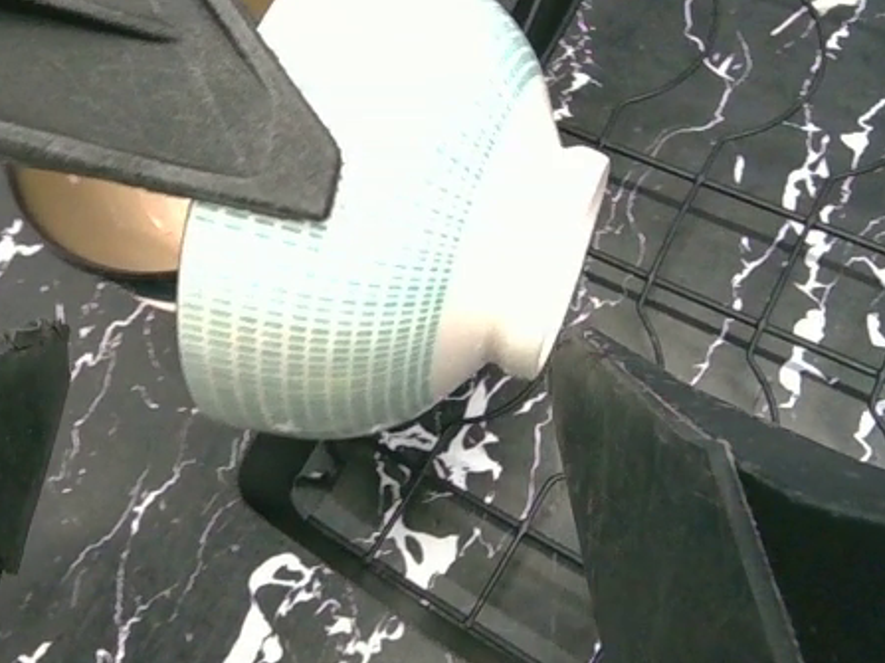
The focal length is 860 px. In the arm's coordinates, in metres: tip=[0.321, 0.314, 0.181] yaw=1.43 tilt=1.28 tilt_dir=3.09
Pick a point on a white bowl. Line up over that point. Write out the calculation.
White bowl: pixel (398, 232)
Going straight down, the gripper lands at: (302, 341)
Error right in the image ≈ 0.020 m
Error up in the image ≈ 0.014 m
Image right, in the arm's axes = (cos(yaw), sin(yaw)) = (cos(1.43), sin(1.43)) = (0.140, 0.990)
Image up, in the arm's axes = (-sin(yaw), cos(yaw)) = (-0.990, 0.140)
Move = error right * image right + error up * image up = 0.020 * (0.140, 0.990) + 0.014 * (-0.990, 0.140) = (-0.011, 0.022) m
Target = tip + move = (0.321, 0.314) + (-0.011, 0.022) = (0.310, 0.336) m
Distance to move = sqrt((-0.011)^2 + 0.022^2) = 0.025 m
Lined up to begin with (within 0.02 m)? 0.025 >= 0.02, so no
